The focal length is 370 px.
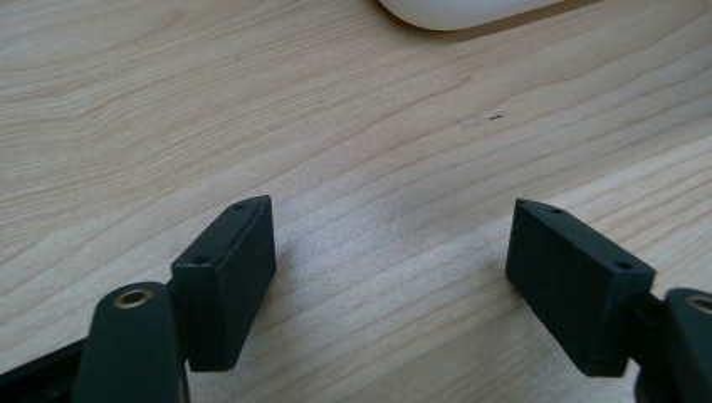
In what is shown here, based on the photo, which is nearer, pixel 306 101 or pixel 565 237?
pixel 565 237

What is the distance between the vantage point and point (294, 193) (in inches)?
4.68

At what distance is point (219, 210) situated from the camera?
0.380ft

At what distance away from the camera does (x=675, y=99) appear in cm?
13.9

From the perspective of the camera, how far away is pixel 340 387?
92mm

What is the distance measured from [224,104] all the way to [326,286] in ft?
0.26

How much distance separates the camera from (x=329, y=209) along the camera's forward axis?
0.381 feet

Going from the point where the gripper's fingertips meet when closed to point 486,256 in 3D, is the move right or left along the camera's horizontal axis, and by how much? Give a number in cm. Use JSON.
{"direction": "right", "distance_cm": 2.9}

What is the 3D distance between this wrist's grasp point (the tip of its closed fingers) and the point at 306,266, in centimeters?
2.7

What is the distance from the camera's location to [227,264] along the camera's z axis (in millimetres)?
67

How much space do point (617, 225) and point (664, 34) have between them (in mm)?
107

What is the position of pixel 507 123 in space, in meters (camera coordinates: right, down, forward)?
(0.056, -0.029, 0.133)

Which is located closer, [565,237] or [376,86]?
[565,237]

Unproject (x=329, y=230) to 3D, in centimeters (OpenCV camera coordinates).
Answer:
(-0.8, 0.9, 11.3)

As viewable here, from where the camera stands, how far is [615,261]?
0.199ft

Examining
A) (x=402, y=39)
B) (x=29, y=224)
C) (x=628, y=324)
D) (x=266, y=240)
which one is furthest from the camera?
(x=402, y=39)

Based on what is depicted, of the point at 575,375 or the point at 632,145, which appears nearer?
the point at 575,375

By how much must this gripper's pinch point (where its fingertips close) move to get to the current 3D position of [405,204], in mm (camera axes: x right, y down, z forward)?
(6, -7, 4)

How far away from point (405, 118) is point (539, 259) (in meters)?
0.07

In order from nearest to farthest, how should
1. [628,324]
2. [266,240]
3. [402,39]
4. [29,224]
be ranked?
[628,324], [266,240], [29,224], [402,39]

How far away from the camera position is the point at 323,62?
0.487 ft

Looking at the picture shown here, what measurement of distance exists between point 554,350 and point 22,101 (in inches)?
7.83

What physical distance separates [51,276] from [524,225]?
0.13m

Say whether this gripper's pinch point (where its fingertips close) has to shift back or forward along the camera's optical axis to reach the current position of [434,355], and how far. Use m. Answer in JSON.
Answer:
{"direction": "back", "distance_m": 0.018}

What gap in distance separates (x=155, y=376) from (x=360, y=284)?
6.3 centimetres

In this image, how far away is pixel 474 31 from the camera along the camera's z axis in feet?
0.52

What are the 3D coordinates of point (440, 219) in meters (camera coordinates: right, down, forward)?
(0.026, 0.005, 0.115)
